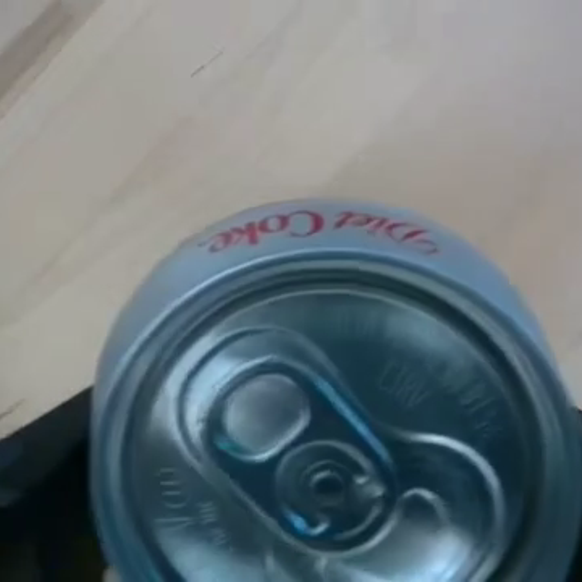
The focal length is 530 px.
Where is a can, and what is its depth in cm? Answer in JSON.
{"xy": [335, 434], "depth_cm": 6.7}
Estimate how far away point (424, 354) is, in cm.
6.7
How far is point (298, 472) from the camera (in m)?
0.067
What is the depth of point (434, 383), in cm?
6.7
